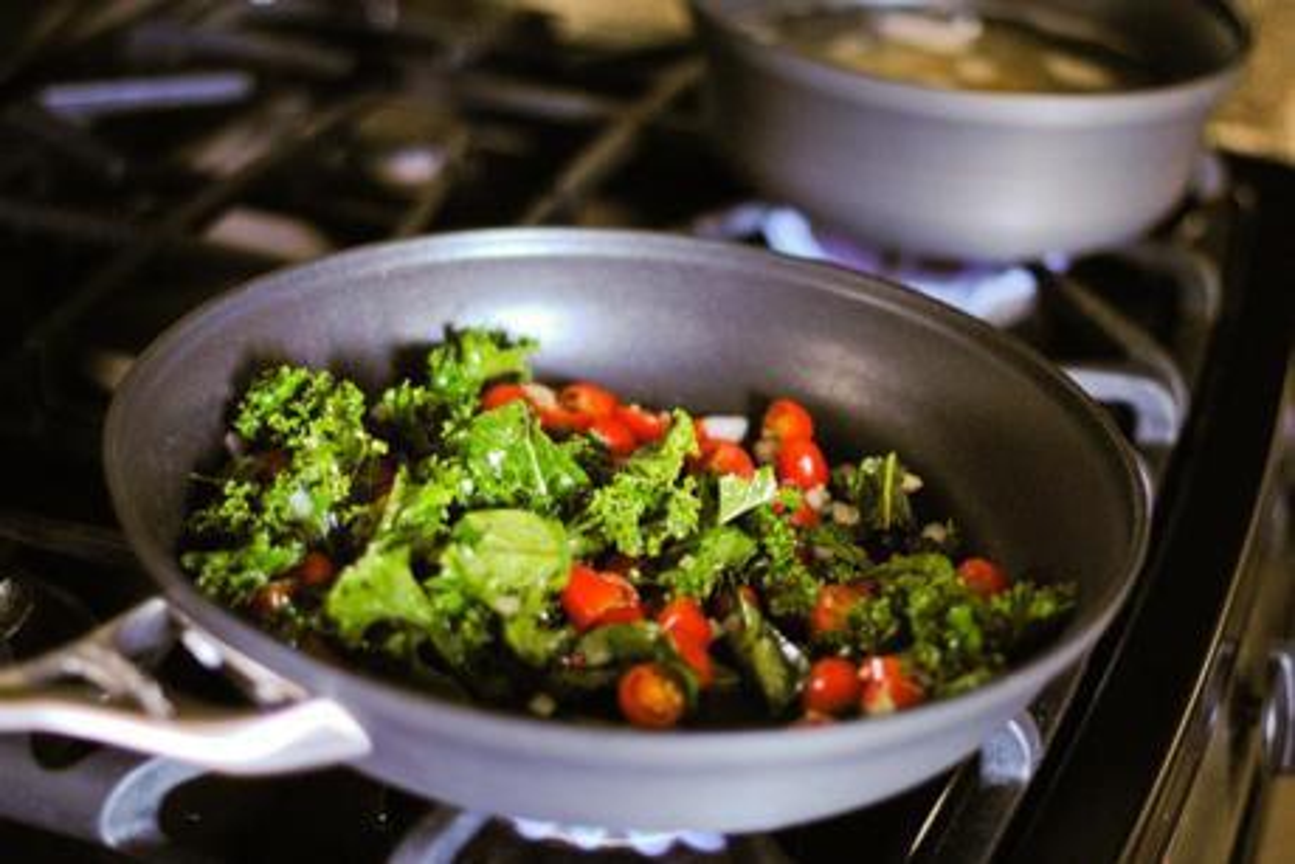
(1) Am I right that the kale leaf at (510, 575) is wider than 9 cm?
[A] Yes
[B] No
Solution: B
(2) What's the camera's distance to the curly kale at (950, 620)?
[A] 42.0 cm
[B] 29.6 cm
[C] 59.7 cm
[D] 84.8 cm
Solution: C
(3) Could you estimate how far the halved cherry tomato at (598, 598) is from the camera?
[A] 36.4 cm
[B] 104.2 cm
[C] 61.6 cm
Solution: C
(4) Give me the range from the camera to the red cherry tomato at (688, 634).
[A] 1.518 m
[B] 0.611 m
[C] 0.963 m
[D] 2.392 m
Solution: B
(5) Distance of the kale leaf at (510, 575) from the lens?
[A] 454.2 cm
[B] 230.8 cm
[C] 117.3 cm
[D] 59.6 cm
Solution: D
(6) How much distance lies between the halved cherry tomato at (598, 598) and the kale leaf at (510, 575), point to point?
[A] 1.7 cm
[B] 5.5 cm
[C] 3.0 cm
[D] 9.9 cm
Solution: C
